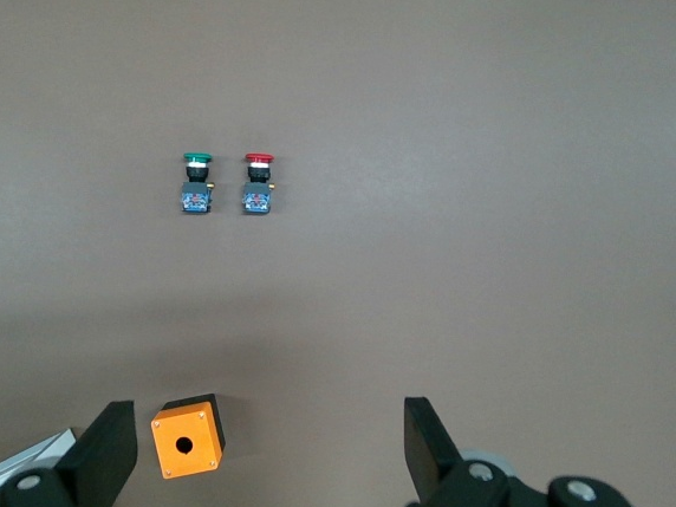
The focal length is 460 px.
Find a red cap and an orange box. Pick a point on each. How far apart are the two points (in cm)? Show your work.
Red cap: at (254, 156), depth ≈ 60.1 cm
Orange box: at (188, 436), depth ≈ 58.0 cm
Gap across the image ≈ 36.9 cm
Depth gap = 60.1 - 58.0 = 2.1 cm
Distance = sqrt(gap across the image^2 + depth gap^2) = sqrt(36.9^2 + 2.1^2) = 37.0 cm
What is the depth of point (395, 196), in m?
0.63
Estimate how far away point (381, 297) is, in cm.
63.2
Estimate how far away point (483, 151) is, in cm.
62.0
